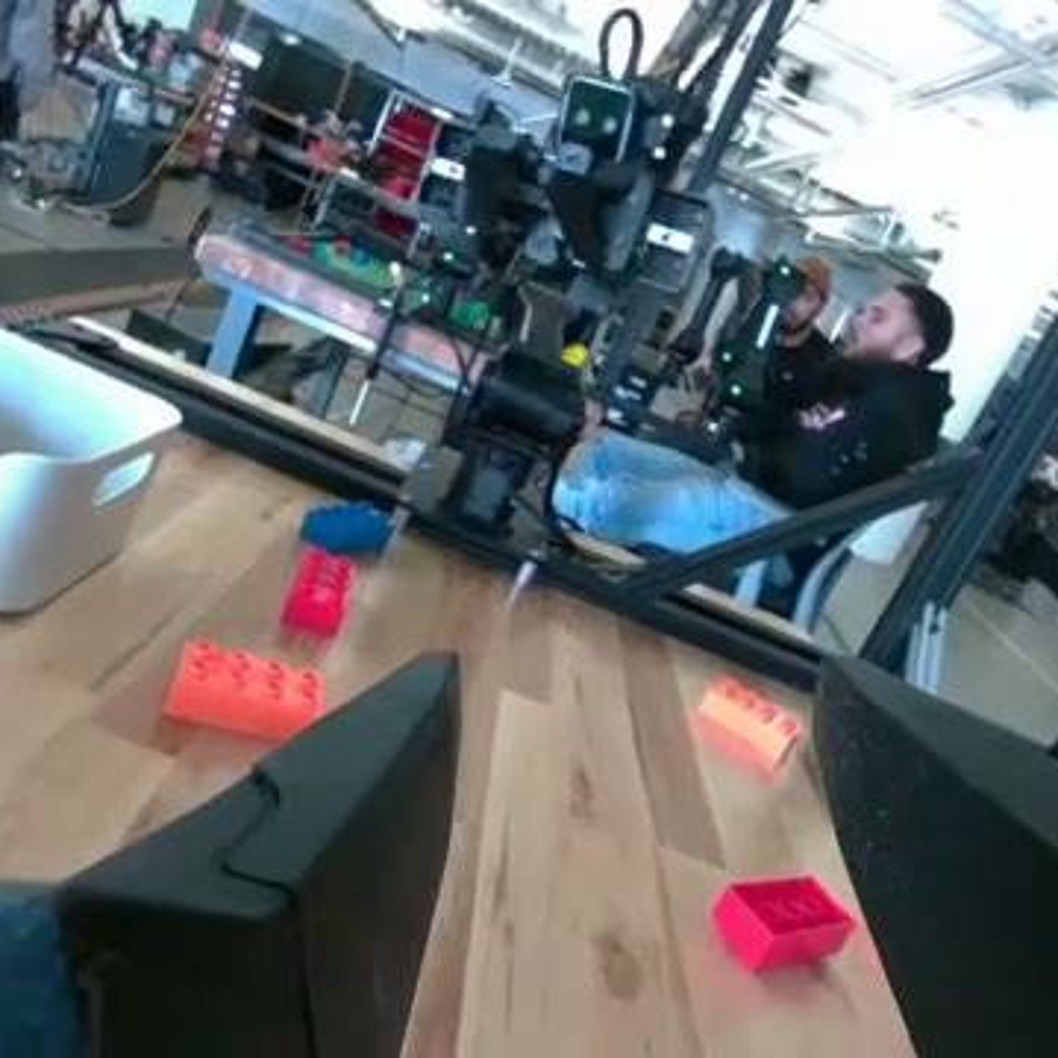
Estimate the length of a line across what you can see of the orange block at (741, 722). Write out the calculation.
True size: about 6.6 cm
Edge pixels: (703, 698), (788, 751)
Size in pixels = sqrt((788 - 703)^2 + (751 - 698)^2) = 100 px
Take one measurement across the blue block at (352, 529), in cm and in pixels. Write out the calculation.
True size: about 6.1 cm
Edge pixels: (301, 529), (389, 529)
Size in pixels = 389 - 301 = 88 px
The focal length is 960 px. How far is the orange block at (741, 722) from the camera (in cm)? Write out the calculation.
Distance from the camera = focal length * true size / size in pixels = 960 * 6.6 / 100 = 63.4 cm
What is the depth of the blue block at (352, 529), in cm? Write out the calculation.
Distance from the camera = focal length * true size / size in pixels = 960 * 6.1 / 88 = 66.5 cm
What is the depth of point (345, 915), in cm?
6.4
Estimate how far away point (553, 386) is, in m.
0.71
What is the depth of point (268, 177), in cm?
429.1
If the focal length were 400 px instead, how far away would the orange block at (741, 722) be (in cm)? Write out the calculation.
Distance from the camera = focal length * true size / size in pixels = 400 * 6.6 / 100 = 26.4 cm
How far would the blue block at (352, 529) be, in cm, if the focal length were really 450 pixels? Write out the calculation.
Distance from the camera = focal length * true size / size in pixels = 450 * 6.1 / 88 = 31.2 cm
